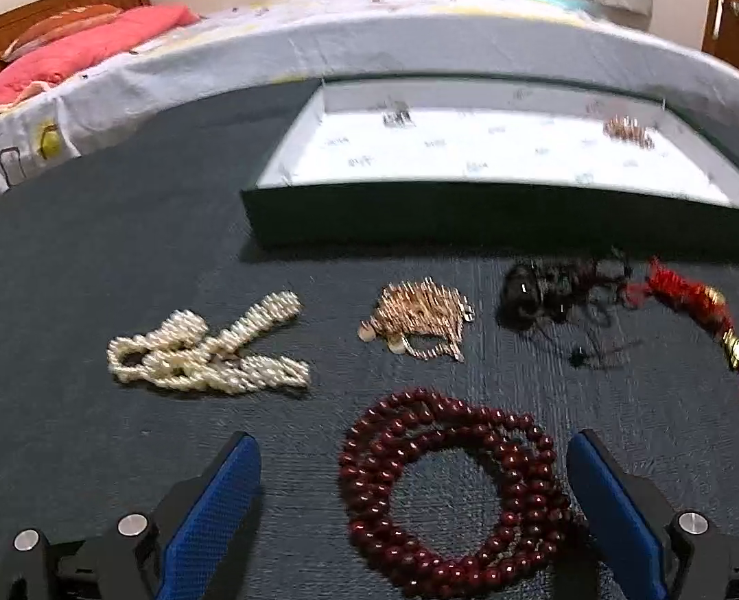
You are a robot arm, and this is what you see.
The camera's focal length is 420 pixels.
range to the red knotted charm located at (717, 328): 5.8 inches
depth reading for the dark green tray located at (518, 218): 7.5 inches
true distance the red knotted charm located at (717, 328) to the dark green tray located at (518, 218): 4.4 inches
point (672, 80) vs point (383, 5) closest: point (672, 80)
how much farther point (712, 85) is than point (611, 236): 9.8 inches
distance from camera to point (348, 406): 5.7 inches
deeper of point (385, 592) and point (549, 41): point (549, 41)
